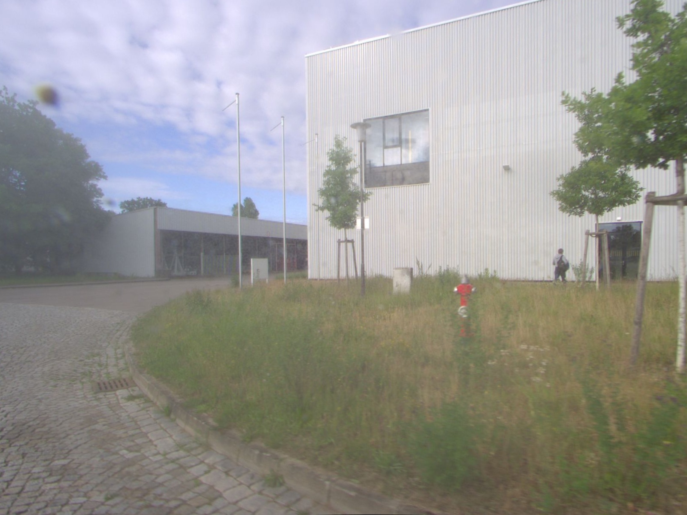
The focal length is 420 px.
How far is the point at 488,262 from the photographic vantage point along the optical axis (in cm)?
2301

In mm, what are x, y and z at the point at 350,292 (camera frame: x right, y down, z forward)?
(268, 1192, 14997)

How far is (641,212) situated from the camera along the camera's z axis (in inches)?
775

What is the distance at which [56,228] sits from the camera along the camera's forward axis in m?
32.0

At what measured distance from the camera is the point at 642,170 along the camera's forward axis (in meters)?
5.21

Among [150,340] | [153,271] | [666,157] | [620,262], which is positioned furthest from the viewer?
[153,271]

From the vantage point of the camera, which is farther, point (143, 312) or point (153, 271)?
point (153, 271)

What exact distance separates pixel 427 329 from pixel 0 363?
7112 mm

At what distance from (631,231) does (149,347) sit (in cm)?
2510

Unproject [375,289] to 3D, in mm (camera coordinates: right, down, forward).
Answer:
(1136, 1063, 14484)

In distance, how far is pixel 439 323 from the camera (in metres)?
8.70

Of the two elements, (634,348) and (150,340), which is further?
(150,340)

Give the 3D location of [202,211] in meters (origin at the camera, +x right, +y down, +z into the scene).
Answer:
(-12.67, -3.98, 39.11)

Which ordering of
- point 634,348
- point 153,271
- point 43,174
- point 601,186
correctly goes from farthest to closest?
point 153,271 → point 43,174 → point 601,186 → point 634,348

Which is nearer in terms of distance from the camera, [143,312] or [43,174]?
[143,312]

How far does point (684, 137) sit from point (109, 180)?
1834 inches

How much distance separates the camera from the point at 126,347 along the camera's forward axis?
7.67 meters

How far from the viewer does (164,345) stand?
291 inches

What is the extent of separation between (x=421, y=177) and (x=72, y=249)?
2954cm

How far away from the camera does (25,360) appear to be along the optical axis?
286 inches

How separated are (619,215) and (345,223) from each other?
14.0m

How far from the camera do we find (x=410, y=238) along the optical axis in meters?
25.1

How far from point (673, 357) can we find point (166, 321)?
31.9ft
